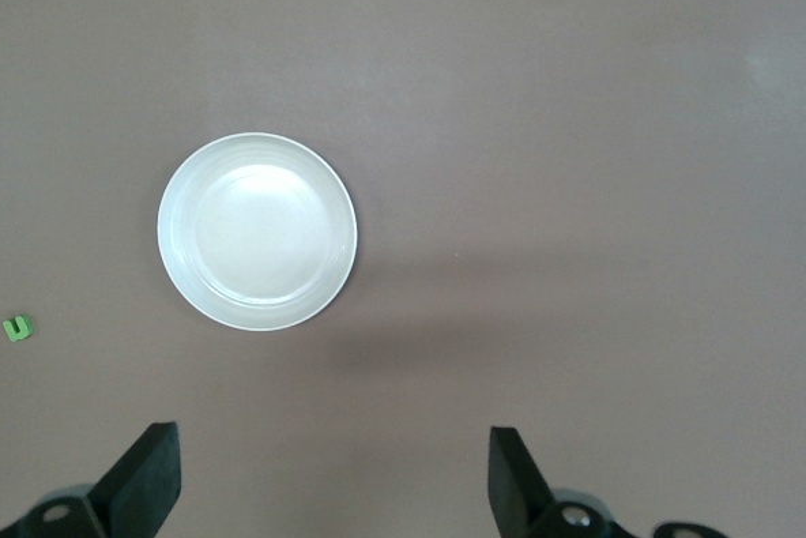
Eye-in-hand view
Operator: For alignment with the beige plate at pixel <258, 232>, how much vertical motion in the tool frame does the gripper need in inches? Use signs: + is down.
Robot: -1.2
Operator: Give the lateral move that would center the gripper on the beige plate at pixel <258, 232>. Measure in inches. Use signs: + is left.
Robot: 4.1
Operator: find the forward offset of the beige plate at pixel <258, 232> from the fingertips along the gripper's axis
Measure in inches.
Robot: 15.2
